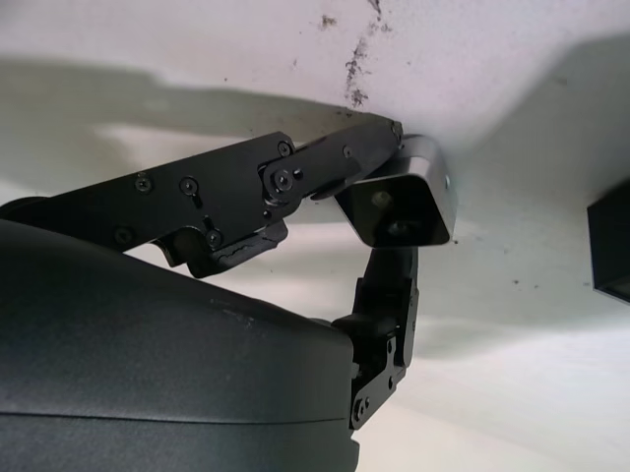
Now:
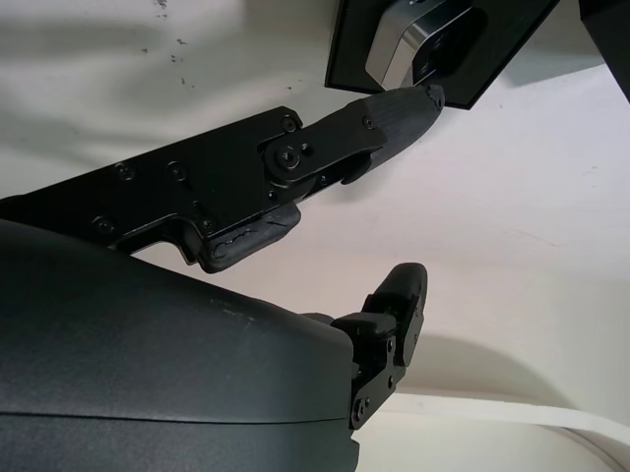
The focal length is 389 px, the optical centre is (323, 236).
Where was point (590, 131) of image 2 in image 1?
out of view
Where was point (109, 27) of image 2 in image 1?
[253, 104]
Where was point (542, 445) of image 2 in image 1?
out of view
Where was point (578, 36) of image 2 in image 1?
out of view
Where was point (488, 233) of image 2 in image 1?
[560, 425]
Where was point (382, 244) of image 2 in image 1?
[416, 396]
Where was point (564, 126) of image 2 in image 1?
out of view
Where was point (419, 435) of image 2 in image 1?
out of view
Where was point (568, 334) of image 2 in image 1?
out of view
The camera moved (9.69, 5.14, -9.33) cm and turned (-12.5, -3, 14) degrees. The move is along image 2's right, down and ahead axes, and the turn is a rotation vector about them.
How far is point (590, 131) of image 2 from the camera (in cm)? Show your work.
In image 1: out of view, so can't triangulate
Depth ≈ 29.8 cm
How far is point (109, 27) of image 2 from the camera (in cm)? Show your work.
In image 1: (253, 104)
Lens distortion: small
With the camera's turn undone = (253, 104) rotated by (12.5, 3, -14) degrees = (224, 24)
Shift in x = 224 - 109 = 115 px
Pixels from centre = 224 - 323 = -99 px
Depth = (focal length · move right - pixels from centre · move ahead) / shift = (389 · 9.69 - (-99) · (-9.33)) / 115 = (3769.41 - 923.67) / 115 = 2845.74 / 115 = 24.7 cm
